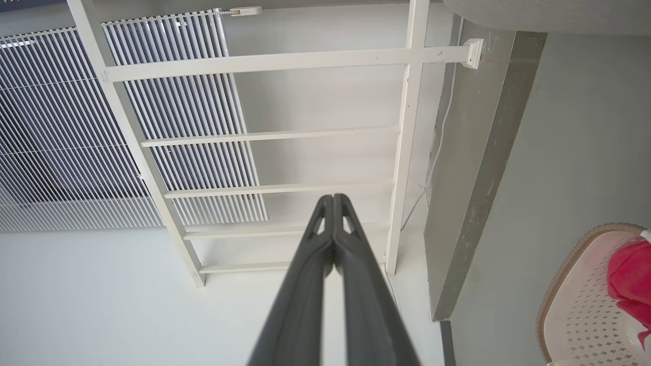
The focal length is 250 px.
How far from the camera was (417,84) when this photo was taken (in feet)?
2.278

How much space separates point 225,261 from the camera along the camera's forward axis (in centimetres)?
117.7

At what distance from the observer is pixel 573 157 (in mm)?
479

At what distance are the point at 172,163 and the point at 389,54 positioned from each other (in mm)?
847

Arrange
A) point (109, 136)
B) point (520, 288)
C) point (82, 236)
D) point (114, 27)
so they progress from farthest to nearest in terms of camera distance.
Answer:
point (82, 236) > point (109, 136) > point (114, 27) > point (520, 288)

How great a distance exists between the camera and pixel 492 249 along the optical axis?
756 millimetres

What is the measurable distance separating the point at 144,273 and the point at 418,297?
1.297 meters

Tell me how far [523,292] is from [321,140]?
82.2 cm

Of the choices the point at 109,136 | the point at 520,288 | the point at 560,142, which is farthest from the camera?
the point at 109,136

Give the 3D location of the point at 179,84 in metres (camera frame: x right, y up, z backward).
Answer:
(-0.479, 0.321, -0.810)

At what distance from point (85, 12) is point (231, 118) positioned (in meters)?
0.450

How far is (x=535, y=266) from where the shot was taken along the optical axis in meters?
0.593

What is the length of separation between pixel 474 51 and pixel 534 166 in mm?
334

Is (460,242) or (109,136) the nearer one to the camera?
(460,242)

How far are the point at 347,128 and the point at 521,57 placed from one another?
45.4cm

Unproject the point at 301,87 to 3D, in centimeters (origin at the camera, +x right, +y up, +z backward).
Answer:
(-8.8, 36.0, -94.5)

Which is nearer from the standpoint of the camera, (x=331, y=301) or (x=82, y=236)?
(x=331, y=301)

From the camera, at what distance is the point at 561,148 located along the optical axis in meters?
0.507

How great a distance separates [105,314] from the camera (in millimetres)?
1130

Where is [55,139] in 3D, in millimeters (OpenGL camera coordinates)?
(-1156, 184, -1015)

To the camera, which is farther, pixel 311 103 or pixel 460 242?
pixel 311 103

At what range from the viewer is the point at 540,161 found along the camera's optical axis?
22.03 inches

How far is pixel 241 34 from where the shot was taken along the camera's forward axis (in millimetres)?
858
